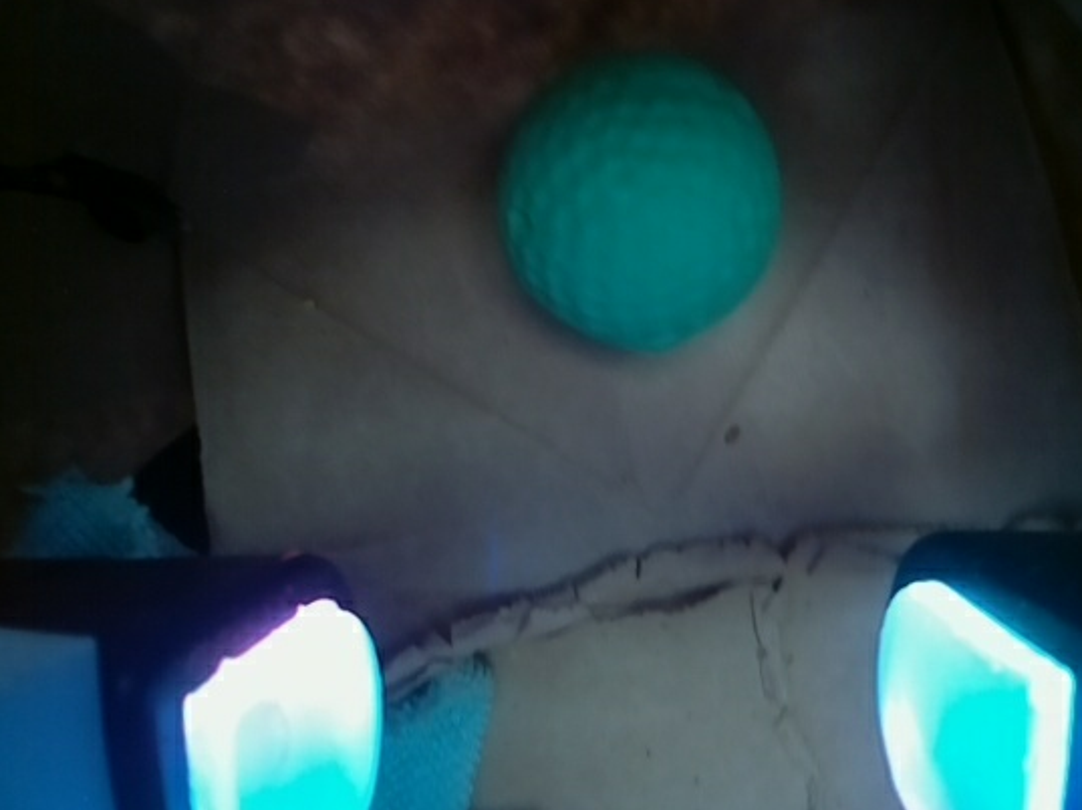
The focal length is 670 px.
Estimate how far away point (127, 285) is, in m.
0.11
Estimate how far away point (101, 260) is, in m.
0.11
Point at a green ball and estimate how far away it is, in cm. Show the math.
Location: (641, 204)
Opposite edges: (639, 57), (639, 351)
Span in pixels = 351 − 57 = 294 px
Actual span ≈ 4.2 cm
Distance from the camera = focal length × actual span / span in pixels = 670 × 4.2 / 294 = 9.6 cm
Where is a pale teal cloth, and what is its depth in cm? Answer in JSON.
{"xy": [73, 516], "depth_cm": 9.3}
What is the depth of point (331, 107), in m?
0.12
